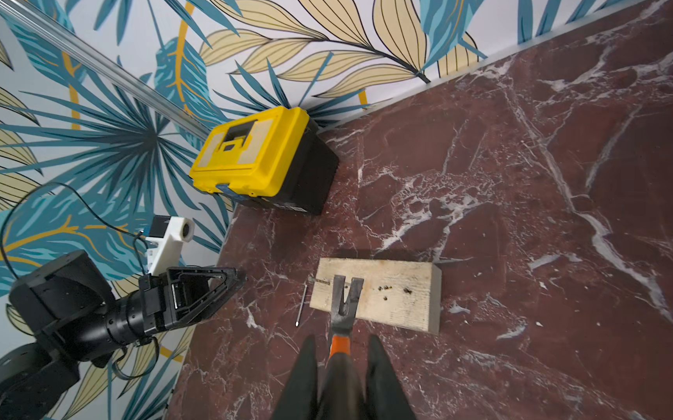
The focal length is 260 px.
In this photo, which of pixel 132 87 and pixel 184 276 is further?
pixel 132 87

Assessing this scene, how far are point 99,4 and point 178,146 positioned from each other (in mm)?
342

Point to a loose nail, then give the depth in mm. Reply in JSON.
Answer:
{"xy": [301, 305], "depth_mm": 509}

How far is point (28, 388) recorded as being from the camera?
0.278 metres

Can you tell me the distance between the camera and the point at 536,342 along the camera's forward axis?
0.946ft

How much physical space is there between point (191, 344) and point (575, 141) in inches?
33.91

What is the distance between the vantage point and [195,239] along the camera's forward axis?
81.2 cm

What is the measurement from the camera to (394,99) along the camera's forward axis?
593 mm

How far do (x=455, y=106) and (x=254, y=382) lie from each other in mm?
605

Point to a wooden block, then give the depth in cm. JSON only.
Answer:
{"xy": [398, 294], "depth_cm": 36.2}

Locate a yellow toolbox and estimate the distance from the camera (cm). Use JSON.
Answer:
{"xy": [255, 158], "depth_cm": 47.8}

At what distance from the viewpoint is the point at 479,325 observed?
1.067 feet

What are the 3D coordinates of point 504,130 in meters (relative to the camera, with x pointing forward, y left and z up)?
(0.397, -0.259, 0.114)

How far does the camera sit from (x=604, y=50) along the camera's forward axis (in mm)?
353

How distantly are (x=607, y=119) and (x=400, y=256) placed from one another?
0.314 metres

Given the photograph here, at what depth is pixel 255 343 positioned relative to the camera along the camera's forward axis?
54.7cm

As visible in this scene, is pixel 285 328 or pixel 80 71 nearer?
pixel 285 328

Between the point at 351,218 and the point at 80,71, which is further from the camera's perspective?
the point at 80,71

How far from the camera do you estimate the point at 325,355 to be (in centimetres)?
43.8

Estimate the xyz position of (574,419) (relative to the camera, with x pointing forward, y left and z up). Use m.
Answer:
(0.252, -0.223, -0.183)
